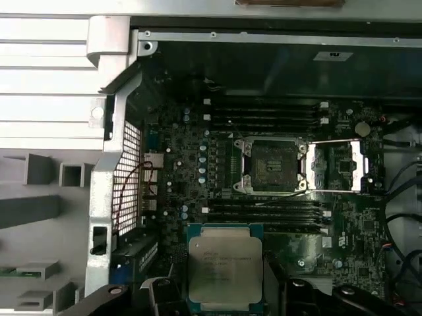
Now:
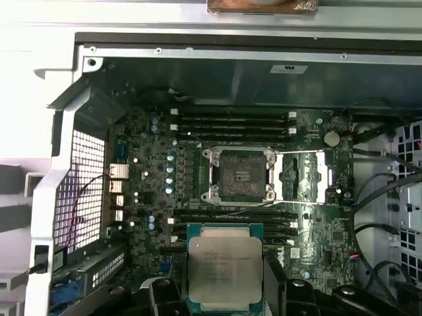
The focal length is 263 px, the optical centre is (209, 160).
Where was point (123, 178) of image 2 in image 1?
[158, 168]
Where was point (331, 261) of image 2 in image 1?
[364, 250]
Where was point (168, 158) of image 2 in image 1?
[200, 148]
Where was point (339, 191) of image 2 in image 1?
[371, 180]
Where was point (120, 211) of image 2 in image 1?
[154, 201]
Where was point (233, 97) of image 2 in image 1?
[265, 88]
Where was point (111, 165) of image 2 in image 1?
[145, 154]
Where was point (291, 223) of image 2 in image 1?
[324, 212]
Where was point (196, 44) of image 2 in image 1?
[250, 28]
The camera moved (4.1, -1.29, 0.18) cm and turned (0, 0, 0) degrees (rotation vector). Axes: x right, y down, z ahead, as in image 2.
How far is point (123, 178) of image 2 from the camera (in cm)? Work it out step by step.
Match in image 1: (158, 168)
Lens distortion: small
Without the rotation = (158, 168) rotated by (0, 0, 0) degrees = (158, 168)
Disparity in x = 158 - 123 = 35 px
Pixels from centre = 158 - 209 = -51 px
Depth = (focal length × move right - pixels from centre × move ahead) / disparity = (263 × 4.1 - (-51) × 0.18) / 35 = (1078.3 - (-9.18)) / 35 = 1087.48 / 35 = 31.1 cm
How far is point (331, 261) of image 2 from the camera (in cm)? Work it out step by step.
Match in image 1: (364, 250)
Lens distortion: small
Without the rotation = (364, 250) rotated by (0, 0, 0) degrees = (364, 250)
Disparity in x = 364 - 331 = 33 px
Pixels from centre = 364 - 209 = 155 px
Depth = (focal length × move right - pixels from centre × move ahead) / disparity = (263 × 4.1 - 155 × 0.18) / 33 = (1078.3 - 27.9) / 33 = 1050.4 / 33 = 31.8 cm
